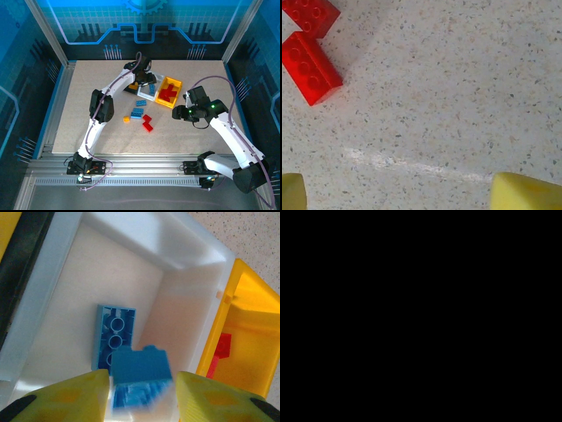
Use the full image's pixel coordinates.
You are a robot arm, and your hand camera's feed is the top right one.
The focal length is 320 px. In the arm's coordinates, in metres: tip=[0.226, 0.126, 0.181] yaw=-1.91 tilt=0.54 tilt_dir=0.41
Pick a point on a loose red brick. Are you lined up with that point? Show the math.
Loose red brick: pixel (308, 8)
Where the gripper would land: (477, 98)
Gap right in the image ~ -0.143 m
Gap up in the image ~ 0.078 m
Image right, in the arm's axes = (cos(yaw), sin(yaw)) = (cos(-1.91), sin(-1.91)) = (-0.333, -0.943)
Image up, in the arm's axes = (-sin(yaw), cos(yaw)) = (0.943, -0.333)
Move = gap right * image right + gap up * image up = -0.143 * (-0.333, -0.943) + 0.078 * (0.943, -0.333) = (0.121, 0.109) m
Goal = tip + move = (0.226, 0.126) + (0.121, 0.109) = (0.347, 0.235) m
Length of the move = sqrt(0.121**2 + 0.109**2) = 0.163 m
Lined up (within 0.02 m)? 0.163 >= 0.02, so no
